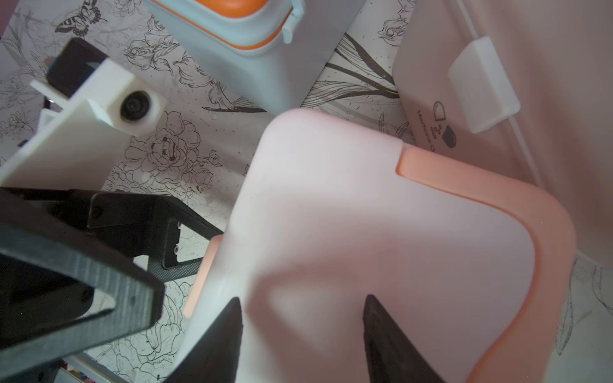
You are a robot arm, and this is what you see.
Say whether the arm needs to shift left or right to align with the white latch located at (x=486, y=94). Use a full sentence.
Measured against the claw, the white latch located at (x=486, y=94) lies right.

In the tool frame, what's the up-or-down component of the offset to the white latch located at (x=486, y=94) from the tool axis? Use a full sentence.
The up/down offset of the white latch located at (x=486, y=94) from the tool axis, in the end effector's frame, is 7.7 cm up.

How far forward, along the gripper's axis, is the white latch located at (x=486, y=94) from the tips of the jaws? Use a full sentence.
The fingertips would draw level with the white latch located at (x=486, y=94) after a forward move of 7.2 cm.

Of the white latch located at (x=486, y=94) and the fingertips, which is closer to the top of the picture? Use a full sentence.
The white latch located at (x=486, y=94) is nearer the top of the picture than the fingertips.

